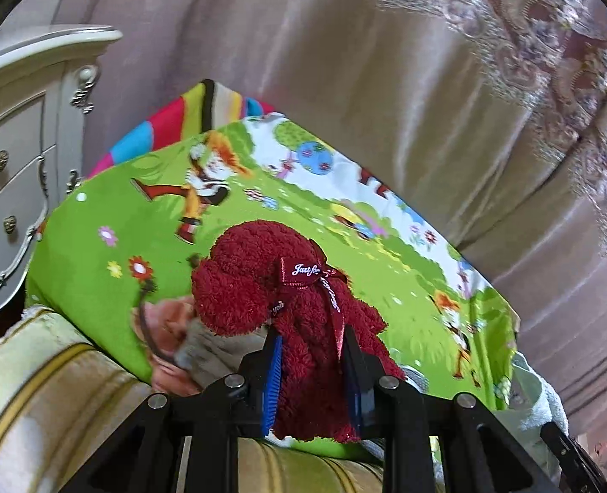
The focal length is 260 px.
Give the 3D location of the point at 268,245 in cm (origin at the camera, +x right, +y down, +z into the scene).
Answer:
(-1.5, 0.0, 11.4)

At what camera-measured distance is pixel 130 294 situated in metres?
0.207

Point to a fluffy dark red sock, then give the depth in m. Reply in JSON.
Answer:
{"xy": [263, 284], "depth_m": 0.108}

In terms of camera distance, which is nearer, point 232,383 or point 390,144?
point 232,383

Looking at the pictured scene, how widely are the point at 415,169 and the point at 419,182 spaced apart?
0.133 feet

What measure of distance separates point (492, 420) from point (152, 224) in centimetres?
33.4

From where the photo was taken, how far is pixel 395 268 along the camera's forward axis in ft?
1.729

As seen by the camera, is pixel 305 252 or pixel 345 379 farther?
pixel 305 252

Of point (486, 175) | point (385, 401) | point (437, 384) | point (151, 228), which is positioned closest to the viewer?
point (385, 401)

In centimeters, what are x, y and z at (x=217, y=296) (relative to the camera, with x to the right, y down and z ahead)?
(-3.7, 2.1, 10.6)

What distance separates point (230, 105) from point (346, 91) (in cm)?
26.0

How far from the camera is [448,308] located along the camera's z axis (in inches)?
21.55

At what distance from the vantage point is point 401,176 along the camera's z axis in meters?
0.633

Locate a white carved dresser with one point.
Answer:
[13,161]

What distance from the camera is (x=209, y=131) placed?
15.69 inches

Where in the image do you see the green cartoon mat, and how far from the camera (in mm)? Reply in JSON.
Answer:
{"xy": [102, 275], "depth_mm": 189}

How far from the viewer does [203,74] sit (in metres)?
0.453

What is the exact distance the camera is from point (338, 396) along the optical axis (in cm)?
9.0

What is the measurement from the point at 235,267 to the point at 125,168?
25.4 centimetres

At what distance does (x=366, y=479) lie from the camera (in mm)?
154
